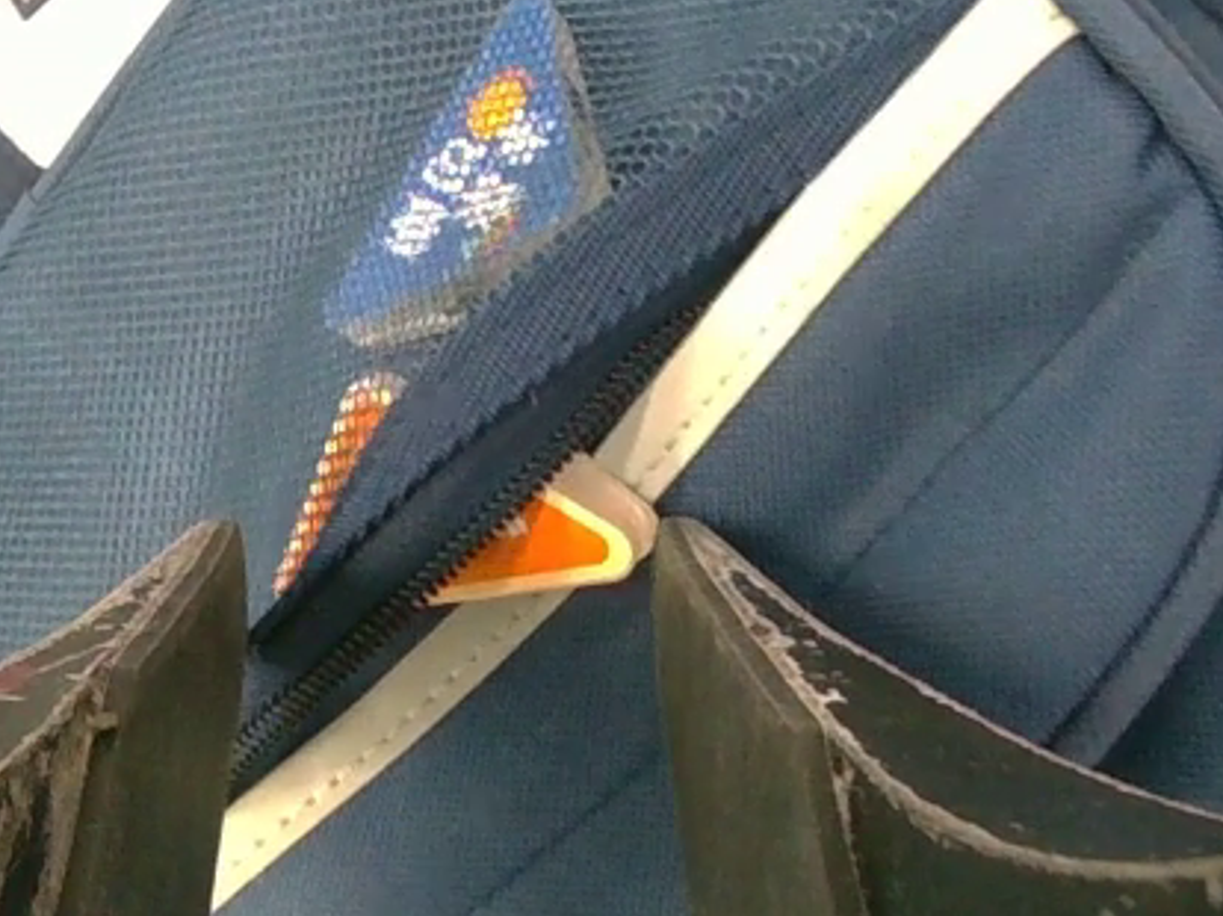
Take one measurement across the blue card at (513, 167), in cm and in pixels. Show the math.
Real size ≈ 3.9 cm
Edge pixels: (402, 341), (577, 68)
Size in pixels = √((577 − 402)² + (341 − 68)²) = 324 px
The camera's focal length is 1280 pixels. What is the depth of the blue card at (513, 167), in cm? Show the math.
Depth = focal length × real size ÷ size in pixels = 1280 × 3.9 ÷ 324 = 15.4 cm
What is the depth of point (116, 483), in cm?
18.0
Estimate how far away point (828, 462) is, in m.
0.130
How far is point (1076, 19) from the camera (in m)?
0.125
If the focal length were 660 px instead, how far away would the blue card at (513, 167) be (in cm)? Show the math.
Depth = focal length × real size ÷ size in pixels = 660 × 3.9 ÷ 324 = 7.9 cm
